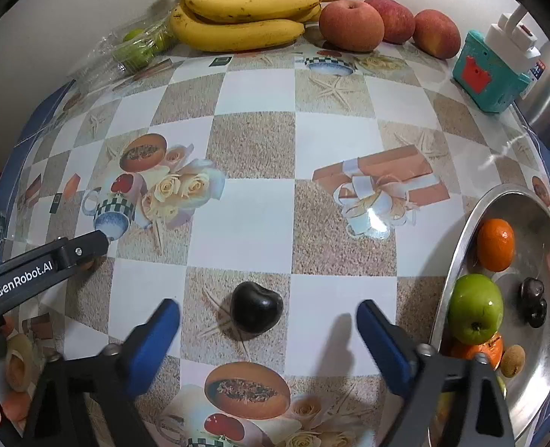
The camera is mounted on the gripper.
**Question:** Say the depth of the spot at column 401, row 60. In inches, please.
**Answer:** It's 7.5 inches away.

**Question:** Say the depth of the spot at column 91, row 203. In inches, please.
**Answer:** It's 6.4 inches away.

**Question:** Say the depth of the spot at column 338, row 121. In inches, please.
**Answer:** It's 6.3 inches away.

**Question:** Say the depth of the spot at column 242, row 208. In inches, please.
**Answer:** It's 5.8 inches away.

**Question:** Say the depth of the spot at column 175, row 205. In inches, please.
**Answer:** It's 6.0 inches away.

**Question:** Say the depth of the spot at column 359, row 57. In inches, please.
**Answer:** It's 7.4 inches away.

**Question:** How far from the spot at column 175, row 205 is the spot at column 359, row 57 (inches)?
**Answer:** Estimated: 9.3 inches.

